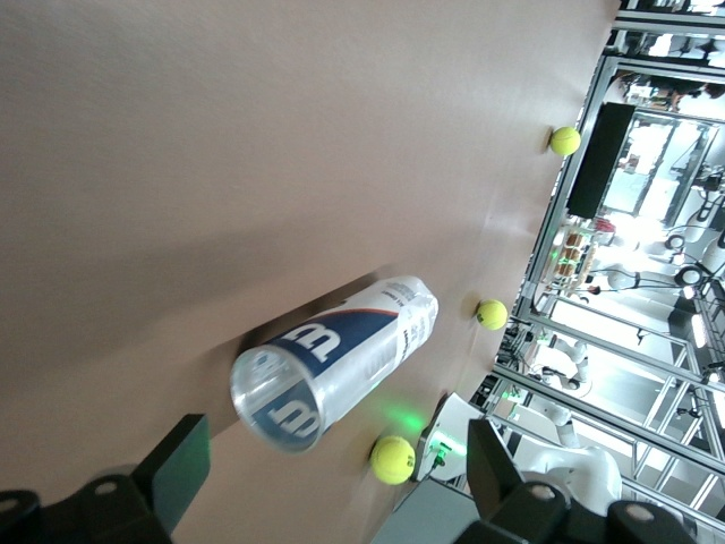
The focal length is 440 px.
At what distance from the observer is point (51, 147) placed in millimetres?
160

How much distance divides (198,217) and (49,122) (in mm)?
81

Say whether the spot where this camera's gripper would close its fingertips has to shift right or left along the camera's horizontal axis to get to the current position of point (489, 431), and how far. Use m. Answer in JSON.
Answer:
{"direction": "right", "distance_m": 0.050}

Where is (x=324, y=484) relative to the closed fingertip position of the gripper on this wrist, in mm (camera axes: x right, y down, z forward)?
(-40, 187, 362)

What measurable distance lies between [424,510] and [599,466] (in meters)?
0.381

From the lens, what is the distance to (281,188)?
0.912 feet

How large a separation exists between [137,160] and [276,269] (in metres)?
0.129

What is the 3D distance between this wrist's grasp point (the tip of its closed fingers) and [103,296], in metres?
0.126

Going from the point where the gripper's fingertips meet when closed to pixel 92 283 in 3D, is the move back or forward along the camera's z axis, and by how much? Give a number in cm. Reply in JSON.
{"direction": "forward", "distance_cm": 2.7}

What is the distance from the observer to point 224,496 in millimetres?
341

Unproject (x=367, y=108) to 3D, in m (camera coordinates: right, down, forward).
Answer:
(0.001, -0.128, 0.332)

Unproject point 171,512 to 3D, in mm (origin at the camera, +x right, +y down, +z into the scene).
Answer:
(-55, 67, 124)

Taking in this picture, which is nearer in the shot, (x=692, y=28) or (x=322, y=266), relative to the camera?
(x=322, y=266)

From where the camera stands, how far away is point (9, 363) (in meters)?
0.172

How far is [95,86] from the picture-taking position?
0.544 feet

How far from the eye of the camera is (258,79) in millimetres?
233

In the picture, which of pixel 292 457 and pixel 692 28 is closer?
pixel 292 457

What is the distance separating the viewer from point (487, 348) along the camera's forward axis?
1372 millimetres

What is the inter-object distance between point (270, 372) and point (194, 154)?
0.155m

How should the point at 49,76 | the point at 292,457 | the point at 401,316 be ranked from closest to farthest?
the point at 49,76 → the point at 401,316 → the point at 292,457

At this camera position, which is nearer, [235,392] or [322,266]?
[235,392]

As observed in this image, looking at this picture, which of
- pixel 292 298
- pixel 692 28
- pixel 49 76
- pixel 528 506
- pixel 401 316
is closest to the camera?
pixel 528 506

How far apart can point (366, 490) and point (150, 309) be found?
1.929ft

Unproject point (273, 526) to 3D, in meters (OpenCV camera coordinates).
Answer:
(-0.093, 0.252, 0.439)

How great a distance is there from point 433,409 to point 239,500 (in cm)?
65.5

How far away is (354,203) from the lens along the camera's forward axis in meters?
0.362

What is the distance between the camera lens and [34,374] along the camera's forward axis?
18.2 cm
